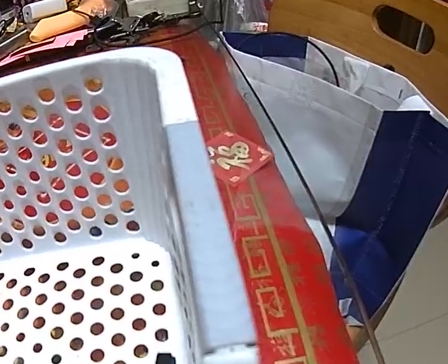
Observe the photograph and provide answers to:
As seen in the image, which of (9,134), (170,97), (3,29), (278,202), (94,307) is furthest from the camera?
(3,29)

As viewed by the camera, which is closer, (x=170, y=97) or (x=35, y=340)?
(x=170, y=97)

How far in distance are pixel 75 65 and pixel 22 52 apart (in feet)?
1.304

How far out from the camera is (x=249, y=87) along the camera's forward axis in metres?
0.409

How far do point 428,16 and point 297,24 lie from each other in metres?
0.214

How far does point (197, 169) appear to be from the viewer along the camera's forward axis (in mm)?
107

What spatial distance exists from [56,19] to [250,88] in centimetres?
32.0

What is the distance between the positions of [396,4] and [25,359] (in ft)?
1.863

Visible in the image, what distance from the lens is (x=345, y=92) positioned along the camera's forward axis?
402 mm

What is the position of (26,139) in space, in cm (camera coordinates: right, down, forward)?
(-10.1, -2.6, 18.2)

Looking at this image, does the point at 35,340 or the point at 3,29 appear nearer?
the point at 35,340

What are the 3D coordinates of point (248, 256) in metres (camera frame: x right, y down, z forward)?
(0.016, 0.047, 0.241)

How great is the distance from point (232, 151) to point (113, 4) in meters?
0.390

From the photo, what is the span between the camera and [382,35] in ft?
1.627

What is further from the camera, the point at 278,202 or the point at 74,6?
the point at 74,6

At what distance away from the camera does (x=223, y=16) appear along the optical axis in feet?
2.337

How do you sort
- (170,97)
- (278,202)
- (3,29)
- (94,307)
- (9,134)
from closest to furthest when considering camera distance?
(170,97)
(9,134)
(94,307)
(278,202)
(3,29)

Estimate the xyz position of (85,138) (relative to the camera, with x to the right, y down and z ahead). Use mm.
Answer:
(-69, -24, 188)

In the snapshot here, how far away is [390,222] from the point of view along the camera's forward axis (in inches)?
18.84

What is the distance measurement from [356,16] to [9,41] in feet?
1.623

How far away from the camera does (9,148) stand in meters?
0.183

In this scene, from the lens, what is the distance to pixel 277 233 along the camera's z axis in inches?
10.12

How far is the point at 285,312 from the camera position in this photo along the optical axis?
8.37 inches
